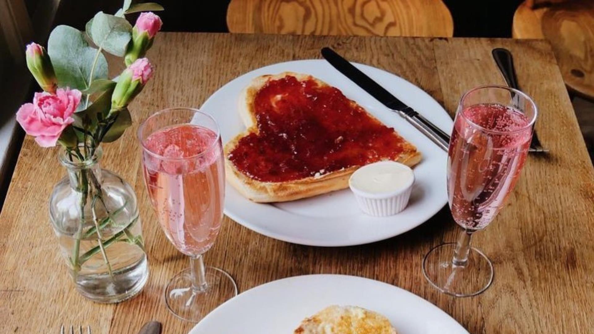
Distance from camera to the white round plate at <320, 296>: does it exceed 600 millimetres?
Yes
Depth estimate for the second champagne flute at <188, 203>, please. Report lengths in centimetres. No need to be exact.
85 centimetres
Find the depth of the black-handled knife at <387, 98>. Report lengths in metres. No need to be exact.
1.14 metres
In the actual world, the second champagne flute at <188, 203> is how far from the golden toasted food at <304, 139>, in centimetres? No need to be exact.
24 centimetres
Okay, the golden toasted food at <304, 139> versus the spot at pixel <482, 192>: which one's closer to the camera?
The spot at pixel <482, 192>
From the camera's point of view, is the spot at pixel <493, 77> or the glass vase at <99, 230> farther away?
The spot at pixel <493, 77>
